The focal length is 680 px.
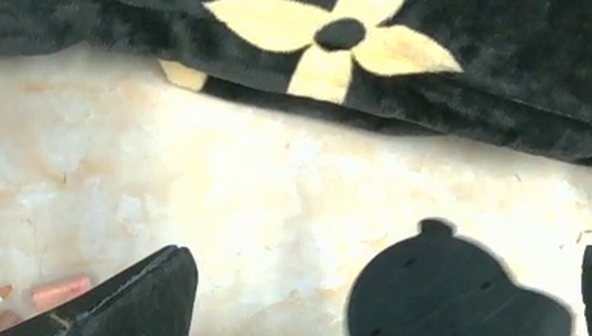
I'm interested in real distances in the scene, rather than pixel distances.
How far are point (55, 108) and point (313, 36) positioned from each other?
0.162 m

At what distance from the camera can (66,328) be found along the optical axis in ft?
0.327

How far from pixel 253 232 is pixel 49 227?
0.116m

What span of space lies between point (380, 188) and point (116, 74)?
0.186m

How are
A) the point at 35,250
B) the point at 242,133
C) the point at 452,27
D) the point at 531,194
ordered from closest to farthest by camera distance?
the point at 452,27 → the point at 35,250 → the point at 242,133 → the point at 531,194

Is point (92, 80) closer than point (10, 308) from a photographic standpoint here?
No

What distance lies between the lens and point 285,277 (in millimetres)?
425

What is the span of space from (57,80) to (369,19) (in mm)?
194

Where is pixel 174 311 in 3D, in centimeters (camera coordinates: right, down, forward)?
(-2.4, 2.9, 13.9)

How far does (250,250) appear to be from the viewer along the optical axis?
425 mm

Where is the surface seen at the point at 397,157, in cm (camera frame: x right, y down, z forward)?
(7.3, -0.8, 47.5)

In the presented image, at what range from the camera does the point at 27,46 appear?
0.378m

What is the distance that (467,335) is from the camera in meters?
0.199

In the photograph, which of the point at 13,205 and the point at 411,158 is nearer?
the point at 13,205

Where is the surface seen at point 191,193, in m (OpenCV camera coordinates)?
(-0.063, 0.015, 0.427)

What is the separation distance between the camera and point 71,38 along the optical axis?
38.5cm

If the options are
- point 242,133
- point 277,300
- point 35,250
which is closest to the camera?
point 35,250

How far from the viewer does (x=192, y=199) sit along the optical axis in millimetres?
427

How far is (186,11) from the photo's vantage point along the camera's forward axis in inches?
14.71

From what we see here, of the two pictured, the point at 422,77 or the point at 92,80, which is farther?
the point at 92,80

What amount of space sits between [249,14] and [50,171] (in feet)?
0.485

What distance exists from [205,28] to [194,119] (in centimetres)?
7.9

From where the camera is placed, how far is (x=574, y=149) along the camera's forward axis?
423 millimetres
